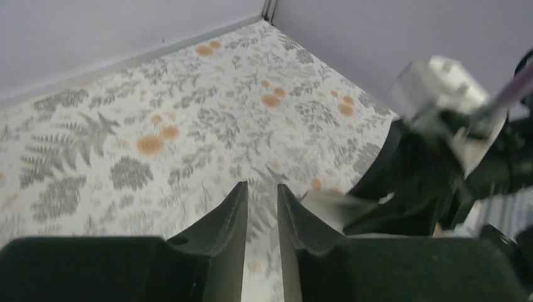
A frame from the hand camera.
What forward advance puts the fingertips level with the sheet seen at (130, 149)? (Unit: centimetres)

20.0 centimetres

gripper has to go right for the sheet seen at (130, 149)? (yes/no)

No

